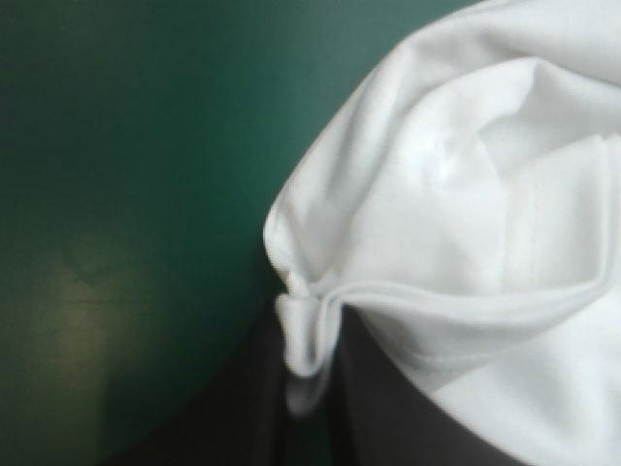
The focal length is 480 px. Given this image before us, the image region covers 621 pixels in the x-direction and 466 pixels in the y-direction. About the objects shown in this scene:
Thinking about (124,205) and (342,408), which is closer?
(342,408)

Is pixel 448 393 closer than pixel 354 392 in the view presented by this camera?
No

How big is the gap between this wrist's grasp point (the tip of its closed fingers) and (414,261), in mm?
32

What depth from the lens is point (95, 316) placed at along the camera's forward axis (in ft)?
0.407

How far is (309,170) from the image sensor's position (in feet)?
0.417

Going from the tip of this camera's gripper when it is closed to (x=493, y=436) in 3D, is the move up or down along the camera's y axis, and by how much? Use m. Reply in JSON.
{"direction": "down", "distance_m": 0.026}

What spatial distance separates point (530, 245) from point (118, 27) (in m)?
0.124

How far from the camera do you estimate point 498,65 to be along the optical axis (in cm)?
13.1

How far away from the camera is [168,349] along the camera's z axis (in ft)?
0.407

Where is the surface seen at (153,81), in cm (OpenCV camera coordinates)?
(-4.1, -3.4, 12.8)

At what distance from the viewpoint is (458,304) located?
0.120 metres

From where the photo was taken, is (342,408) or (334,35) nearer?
(342,408)

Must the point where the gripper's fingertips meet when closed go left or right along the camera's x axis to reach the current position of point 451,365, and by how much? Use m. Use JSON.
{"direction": "right", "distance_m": 0.035}

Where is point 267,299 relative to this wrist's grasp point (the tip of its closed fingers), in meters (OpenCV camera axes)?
(-0.012, -0.008, 0.006)

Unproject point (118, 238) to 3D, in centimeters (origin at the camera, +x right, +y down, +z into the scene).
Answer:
(-4.9, 0.8, 12.5)

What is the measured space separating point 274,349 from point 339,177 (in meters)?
0.052

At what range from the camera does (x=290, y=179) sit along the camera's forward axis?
0.419 feet

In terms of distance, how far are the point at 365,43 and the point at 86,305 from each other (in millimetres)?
101

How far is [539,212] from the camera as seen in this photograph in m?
0.128

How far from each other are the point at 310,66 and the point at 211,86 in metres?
0.027

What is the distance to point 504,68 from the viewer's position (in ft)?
0.429

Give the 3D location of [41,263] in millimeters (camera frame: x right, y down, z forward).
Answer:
(-68, 14, 124)

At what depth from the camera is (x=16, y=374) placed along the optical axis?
0.122m

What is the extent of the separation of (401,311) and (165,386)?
0.063 meters

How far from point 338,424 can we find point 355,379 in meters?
0.017
